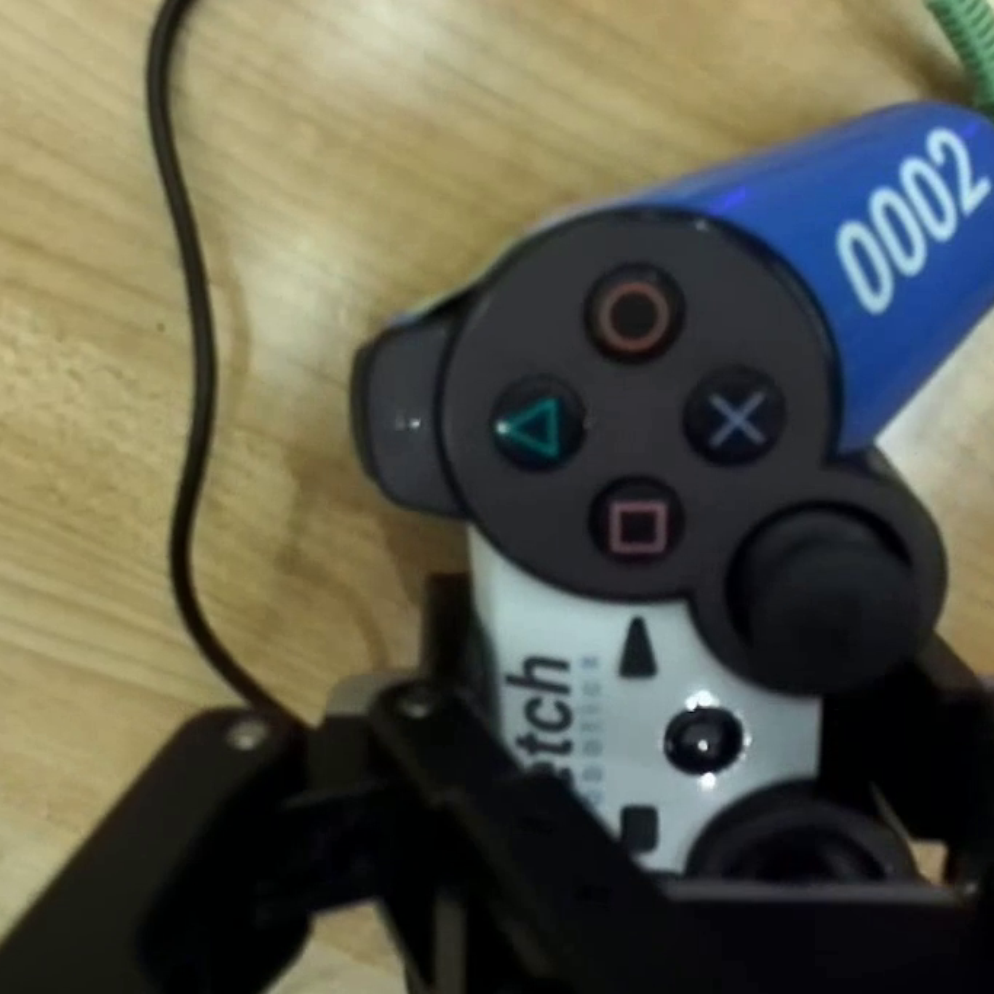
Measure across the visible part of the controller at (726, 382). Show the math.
Actual span ≈ 6.3 cm
Endpoints: (632, 196), (876, 679)
Span in the image = √((876 − 632)² + (679 − 196)²) = 541 px
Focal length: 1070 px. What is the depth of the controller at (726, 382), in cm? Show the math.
Depth = focal length × actual span ÷ span in the image = 1070 × 6.3 ÷ 541 = 12.5 cm
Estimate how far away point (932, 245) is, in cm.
13.2
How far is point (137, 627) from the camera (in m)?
0.18
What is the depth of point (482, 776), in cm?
10.3
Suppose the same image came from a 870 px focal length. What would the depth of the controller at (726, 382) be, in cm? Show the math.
Depth = focal length × actual span ÷ span in the image = 870 × 6.3 ÷ 541 = 10.1 cm
